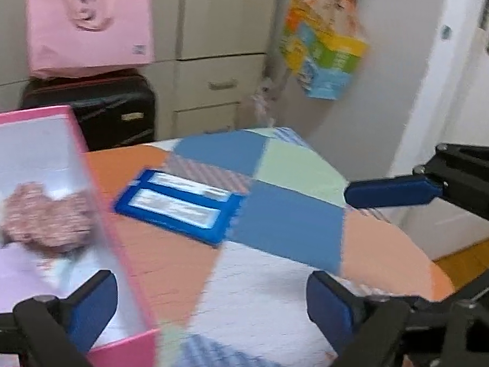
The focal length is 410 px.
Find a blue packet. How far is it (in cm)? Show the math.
Location: (177, 204)
Edge pixels: (128, 186), (230, 221)
Size in pixels = sqrt((230 - 128)^2 + (221 - 186)^2) = 108 px
Real size ≈ 12.6 cm
Depth = focal length * real size / size in pixels = 410 * 12.6 / 108 = 47.8 cm
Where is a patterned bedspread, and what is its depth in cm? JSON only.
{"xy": [229, 307], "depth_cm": 36.2}
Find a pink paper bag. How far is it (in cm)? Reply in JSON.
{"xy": [87, 23], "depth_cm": 93.5}
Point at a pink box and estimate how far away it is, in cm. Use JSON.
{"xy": [6, 150], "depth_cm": 40.0}
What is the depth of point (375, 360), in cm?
6.8
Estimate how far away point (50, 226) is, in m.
0.33
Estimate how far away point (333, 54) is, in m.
0.95
